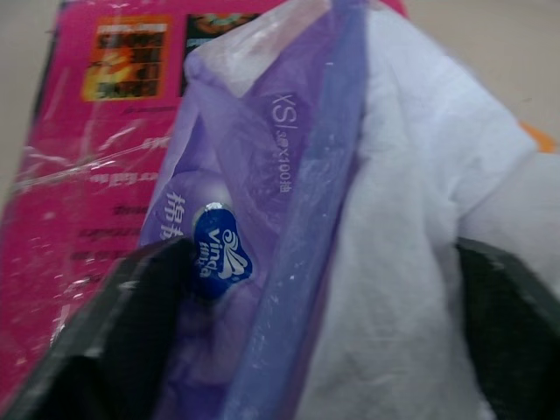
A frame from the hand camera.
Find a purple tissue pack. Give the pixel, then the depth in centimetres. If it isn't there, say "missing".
263,227, 9.1 cm

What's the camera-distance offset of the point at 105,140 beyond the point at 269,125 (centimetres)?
2.9 cm

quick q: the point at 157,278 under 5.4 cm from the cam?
no

